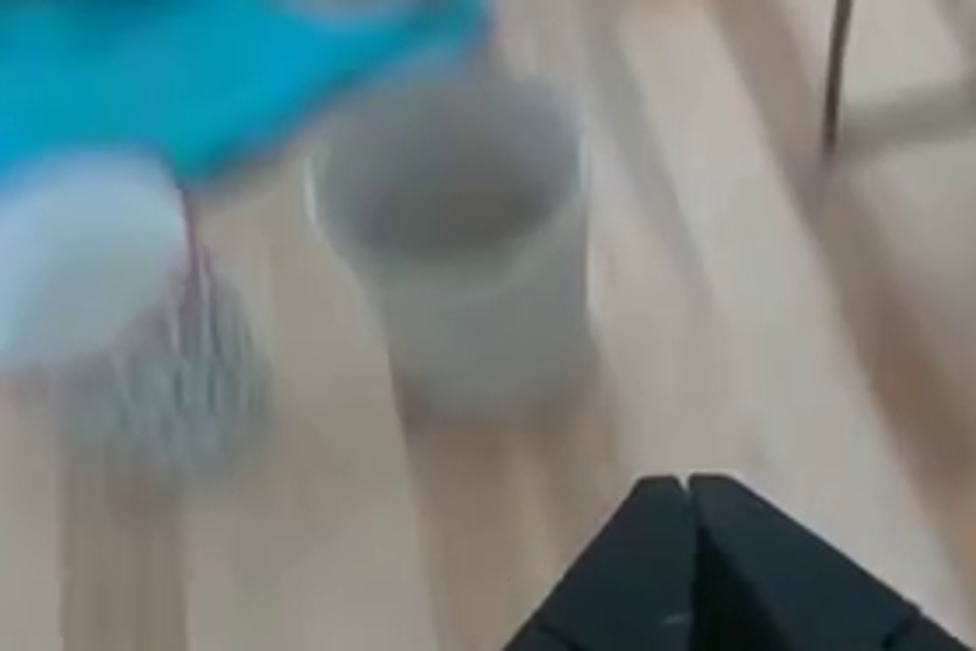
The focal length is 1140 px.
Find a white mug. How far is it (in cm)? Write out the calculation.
Position in the image: (96, 316)
Edges: (17, 172), (168, 464)
Size in pixels = √((168 − 17)² + (464 − 172)²) = 329 px
Physical size ≈ 11.2 cm
Distance from the camera = focal length × physical size ÷ size in pixels = 1140 × 11.2 ÷ 329 = 38.8 cm
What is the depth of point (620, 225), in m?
0.480
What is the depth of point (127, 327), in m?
0.347
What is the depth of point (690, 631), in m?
0.077
